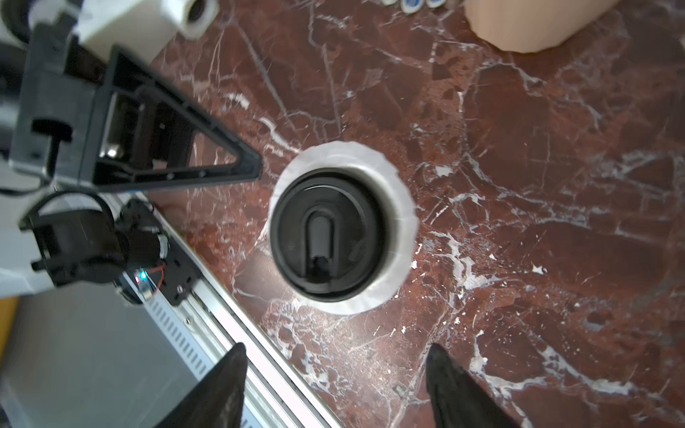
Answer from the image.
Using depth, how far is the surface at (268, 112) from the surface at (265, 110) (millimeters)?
6 millimeters
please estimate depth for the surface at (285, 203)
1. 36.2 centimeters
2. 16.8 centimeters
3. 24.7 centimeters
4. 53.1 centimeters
2.
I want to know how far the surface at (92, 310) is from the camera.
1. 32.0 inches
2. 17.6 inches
2.
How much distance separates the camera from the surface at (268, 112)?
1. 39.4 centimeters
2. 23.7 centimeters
1.
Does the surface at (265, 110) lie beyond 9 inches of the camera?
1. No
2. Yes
2.
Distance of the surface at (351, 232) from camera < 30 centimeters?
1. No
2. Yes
2.
